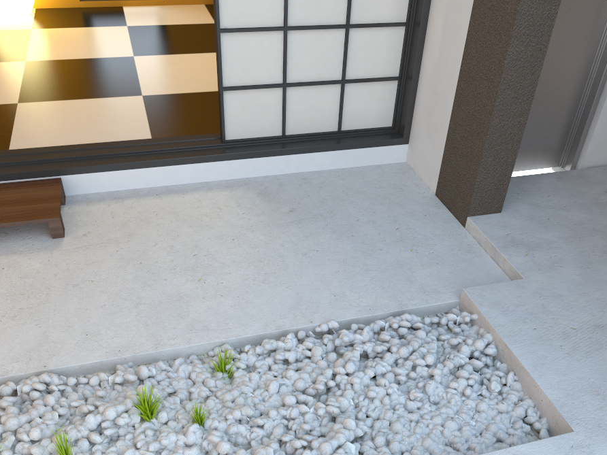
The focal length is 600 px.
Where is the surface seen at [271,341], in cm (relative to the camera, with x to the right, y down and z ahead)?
(-11, 40, 208)

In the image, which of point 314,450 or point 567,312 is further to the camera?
point 567,312

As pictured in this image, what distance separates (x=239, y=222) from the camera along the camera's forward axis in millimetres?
2735

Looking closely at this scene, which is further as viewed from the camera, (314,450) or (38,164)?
(38,164)

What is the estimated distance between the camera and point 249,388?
1.91m

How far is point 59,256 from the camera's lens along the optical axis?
2461 millimetres

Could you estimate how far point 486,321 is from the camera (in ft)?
7.03

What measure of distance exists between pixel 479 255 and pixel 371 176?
0.79 m

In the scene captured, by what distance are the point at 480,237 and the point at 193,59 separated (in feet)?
7.93

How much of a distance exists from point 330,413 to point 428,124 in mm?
1679

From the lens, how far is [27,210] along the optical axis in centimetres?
256

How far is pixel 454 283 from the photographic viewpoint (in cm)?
241

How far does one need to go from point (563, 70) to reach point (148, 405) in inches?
96.6

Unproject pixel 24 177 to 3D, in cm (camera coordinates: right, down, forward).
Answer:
(-126, -22, 277)

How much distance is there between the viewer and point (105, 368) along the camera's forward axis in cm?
200

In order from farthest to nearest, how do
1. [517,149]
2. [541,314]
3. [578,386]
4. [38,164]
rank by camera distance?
[38,164] > [517,149] > [541,314] > [578,386]

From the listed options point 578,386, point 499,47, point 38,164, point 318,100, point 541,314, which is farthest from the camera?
point 318,100

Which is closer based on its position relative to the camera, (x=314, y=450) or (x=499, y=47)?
(x=314, y=450)

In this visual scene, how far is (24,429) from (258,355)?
2.50 feet

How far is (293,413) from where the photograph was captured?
1.83 meters

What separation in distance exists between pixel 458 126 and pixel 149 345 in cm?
164

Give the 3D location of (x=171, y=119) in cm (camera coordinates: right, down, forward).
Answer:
(-70, -57, 332)

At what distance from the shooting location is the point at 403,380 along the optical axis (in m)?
1.95
